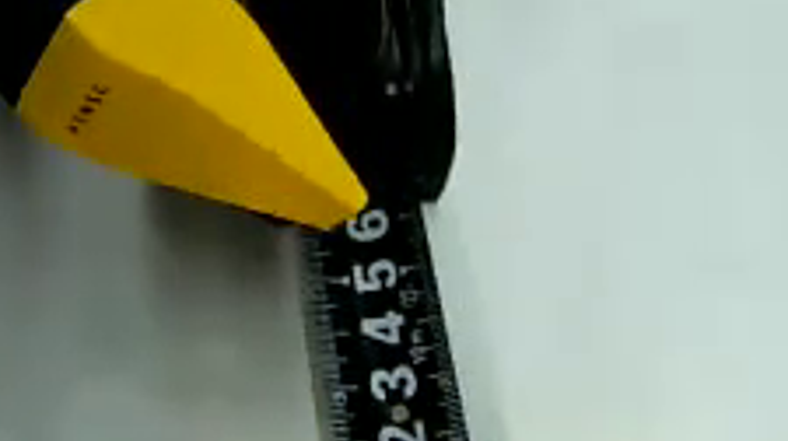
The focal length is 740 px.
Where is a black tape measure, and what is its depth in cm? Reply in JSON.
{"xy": [394, 421], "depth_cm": 11.1}
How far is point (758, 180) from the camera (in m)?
0.15
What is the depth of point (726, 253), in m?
0.14
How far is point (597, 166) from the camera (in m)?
0.15
